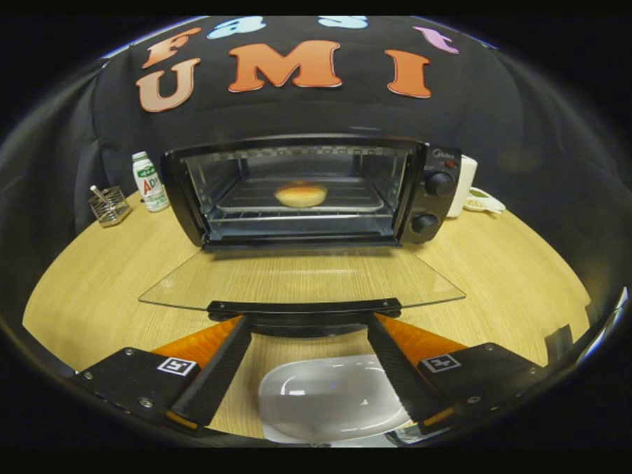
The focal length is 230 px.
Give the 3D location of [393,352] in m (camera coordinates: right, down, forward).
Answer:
(0.040, 0.067, 0.100)

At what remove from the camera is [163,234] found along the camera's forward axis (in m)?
0.405

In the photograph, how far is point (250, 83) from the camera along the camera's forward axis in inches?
23.00

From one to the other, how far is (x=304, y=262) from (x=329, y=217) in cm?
8.5

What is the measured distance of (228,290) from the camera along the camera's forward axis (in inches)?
11.27

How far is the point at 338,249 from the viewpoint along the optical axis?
0.367m

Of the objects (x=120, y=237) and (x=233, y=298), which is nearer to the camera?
(x=233, y=298)

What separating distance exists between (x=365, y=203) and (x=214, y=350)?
298 mm

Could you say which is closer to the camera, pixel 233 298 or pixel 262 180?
pixel 233 298

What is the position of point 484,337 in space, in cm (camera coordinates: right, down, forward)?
(22.1, 14.6, 20.8)

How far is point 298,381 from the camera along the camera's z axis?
179 millimetres

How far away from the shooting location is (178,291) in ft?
0.914

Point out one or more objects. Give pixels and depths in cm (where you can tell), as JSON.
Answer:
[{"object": "round bun", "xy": [300, 195], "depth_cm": 30.5}, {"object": "small white dish", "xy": [484, 202], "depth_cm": 52.8}, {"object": "wire basket", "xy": [108, 205]}, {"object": "small white bottle", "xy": [149, 183], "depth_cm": 43.2}, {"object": "black toaster oven", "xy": [429, 190], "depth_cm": 25.8}, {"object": "wooden table", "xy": [91, 289]}]

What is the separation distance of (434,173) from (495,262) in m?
0.256

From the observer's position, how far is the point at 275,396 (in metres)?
0.162

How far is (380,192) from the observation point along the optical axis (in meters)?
0.357

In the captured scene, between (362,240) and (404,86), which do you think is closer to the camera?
(362,240)

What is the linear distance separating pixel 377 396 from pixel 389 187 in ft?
0.986
